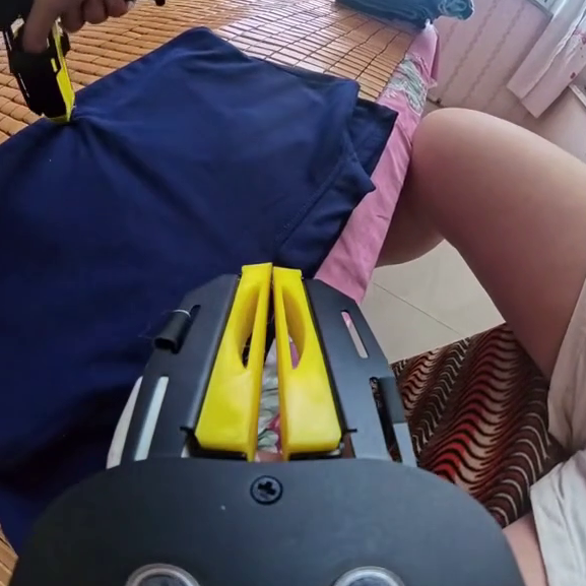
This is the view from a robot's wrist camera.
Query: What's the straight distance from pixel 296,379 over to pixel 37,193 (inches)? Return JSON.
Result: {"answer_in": 10.1}
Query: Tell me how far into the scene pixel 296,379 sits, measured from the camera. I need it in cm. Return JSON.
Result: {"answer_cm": 7.8}
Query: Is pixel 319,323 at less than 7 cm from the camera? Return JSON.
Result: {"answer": false}
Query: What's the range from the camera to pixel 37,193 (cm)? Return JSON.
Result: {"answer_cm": 17.1}
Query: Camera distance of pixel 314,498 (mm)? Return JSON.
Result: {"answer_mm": 48}
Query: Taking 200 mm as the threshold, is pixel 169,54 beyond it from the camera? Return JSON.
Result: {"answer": true}
